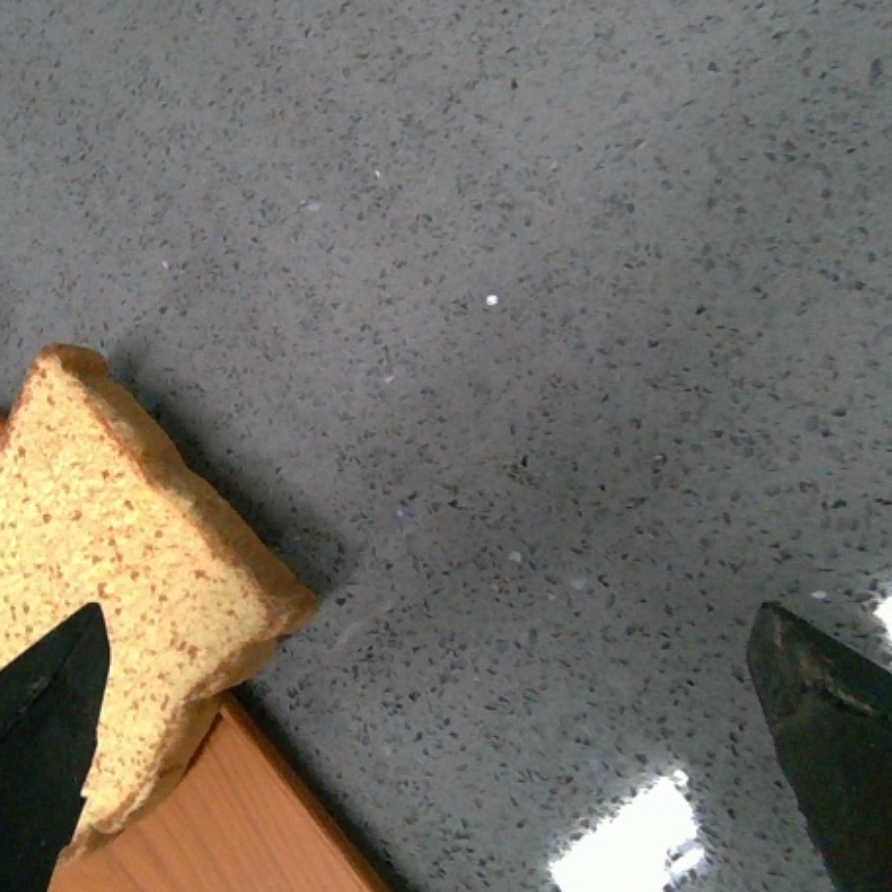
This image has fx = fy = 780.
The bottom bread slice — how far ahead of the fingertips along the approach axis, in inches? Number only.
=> 4.3
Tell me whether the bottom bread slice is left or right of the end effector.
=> left
